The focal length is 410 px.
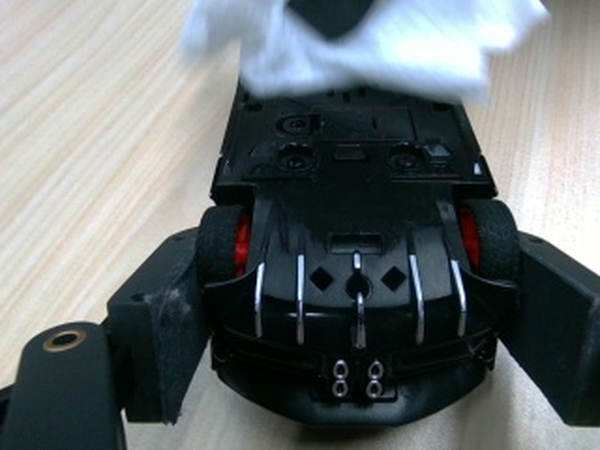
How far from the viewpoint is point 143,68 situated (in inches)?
7.88

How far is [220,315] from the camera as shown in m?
0.079

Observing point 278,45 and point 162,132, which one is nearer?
point 278,45

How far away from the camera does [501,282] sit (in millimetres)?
76

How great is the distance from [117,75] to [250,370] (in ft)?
0.572

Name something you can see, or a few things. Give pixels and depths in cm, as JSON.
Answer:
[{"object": "toy car", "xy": [355, 282], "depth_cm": 7.3}]

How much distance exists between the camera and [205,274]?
80 millimetres

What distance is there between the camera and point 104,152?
0.171 metres

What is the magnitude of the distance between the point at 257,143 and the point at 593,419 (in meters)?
0.085

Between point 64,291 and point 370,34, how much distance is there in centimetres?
12.6

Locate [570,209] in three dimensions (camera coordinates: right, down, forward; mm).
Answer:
(85, -5, 124)

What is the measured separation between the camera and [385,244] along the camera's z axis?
0.077 m

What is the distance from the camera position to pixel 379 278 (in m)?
0.073

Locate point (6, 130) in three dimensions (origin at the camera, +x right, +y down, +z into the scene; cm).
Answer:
(-13.4, -4.3, 18.9)

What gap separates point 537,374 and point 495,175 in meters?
0.079

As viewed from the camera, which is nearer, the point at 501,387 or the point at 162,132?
the point at 501,387

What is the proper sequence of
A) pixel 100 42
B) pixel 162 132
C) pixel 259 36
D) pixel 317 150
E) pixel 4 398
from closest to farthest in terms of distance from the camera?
pixel 4 398 → pixel 317 150 → pixel 259 36 → pixel 162 132 → pixel 100 42

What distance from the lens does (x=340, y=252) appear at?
0.252 feet
